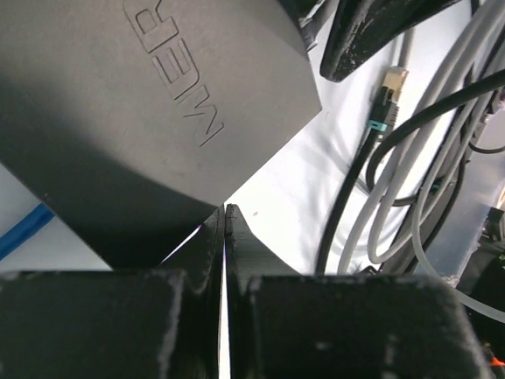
sideways move needed to align with the teal boot seen at (382, 107) (mm)?
Roughly 110 mm right for the teal boot seen at (382, 107).
Should the jaws be shifted right to match up with the switch seen at (120, 81)? True or false?
False
how far in front of the tool tip is the teal boot seen at (382, 107), along the approach
(Unit: mm)
104 mm along the approach axis.
Please tell me the depth of the switch seen at (120, 81) as seen from the camera. (Unit: mm)
Depth: 92 mm.
